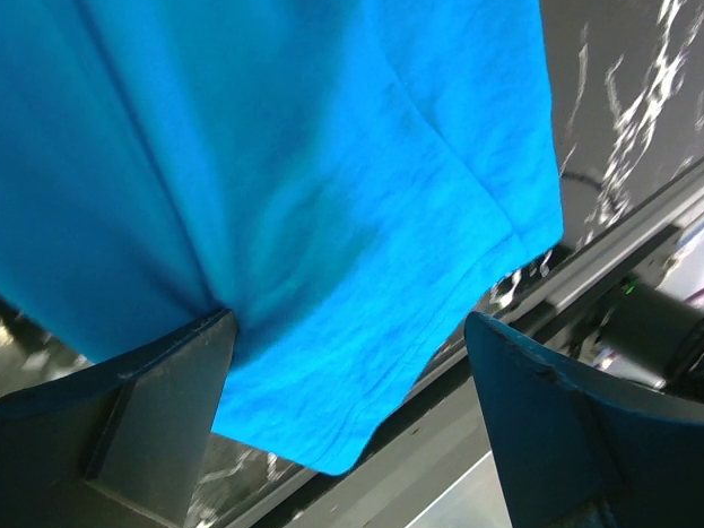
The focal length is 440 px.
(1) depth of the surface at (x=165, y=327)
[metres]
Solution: Roughly 0.138 metres.
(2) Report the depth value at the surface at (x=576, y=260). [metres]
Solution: Roughly 0.308 metres.
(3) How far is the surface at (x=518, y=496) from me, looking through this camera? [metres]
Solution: Roughly 0.105 metres.
